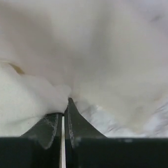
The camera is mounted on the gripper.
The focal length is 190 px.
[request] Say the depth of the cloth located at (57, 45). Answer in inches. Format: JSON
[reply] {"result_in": 6.1}
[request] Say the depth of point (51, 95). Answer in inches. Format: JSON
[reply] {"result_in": 5.5}
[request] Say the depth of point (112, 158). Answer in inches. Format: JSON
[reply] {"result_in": 1.3}
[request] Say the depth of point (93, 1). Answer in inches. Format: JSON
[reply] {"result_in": 5.5}
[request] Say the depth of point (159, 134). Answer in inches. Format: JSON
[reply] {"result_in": 7.7}
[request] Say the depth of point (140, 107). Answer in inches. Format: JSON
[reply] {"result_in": 7.2}
